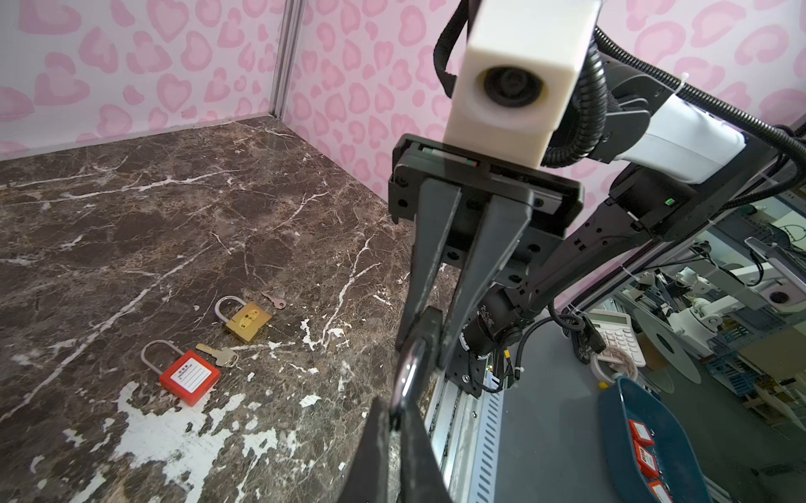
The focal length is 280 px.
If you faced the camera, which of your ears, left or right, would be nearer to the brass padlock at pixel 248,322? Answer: right
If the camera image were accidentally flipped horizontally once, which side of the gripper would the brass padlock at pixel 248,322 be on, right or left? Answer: right
